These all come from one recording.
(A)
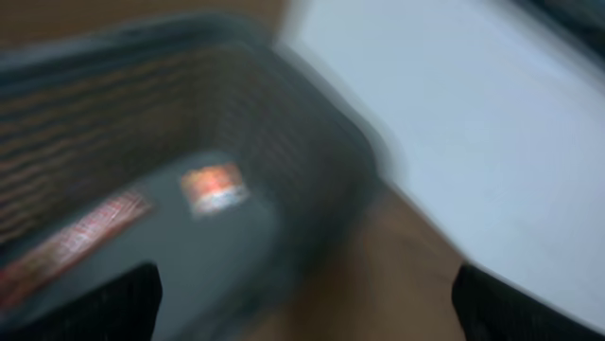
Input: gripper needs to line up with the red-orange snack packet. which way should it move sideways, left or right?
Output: Left.
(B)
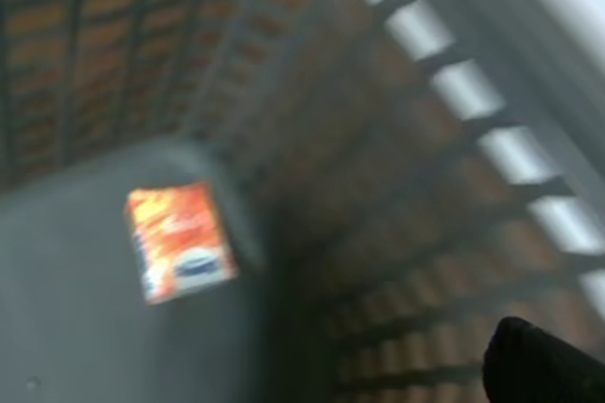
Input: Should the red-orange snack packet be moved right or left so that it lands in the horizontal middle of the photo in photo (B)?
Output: Right.
